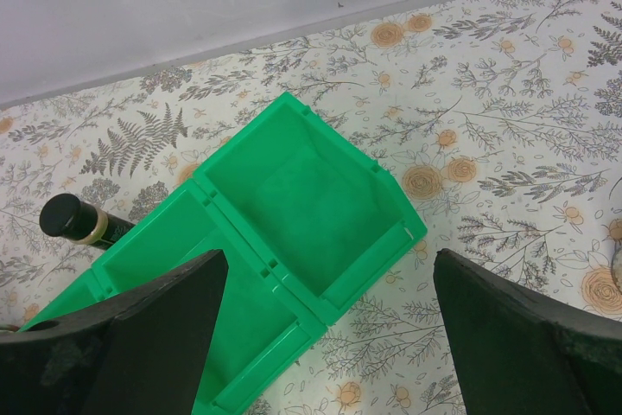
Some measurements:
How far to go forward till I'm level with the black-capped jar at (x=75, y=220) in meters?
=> About 0.122 meters.
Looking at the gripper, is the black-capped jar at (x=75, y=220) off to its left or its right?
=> It's left for the black-capped jar at (x=75, y=220).
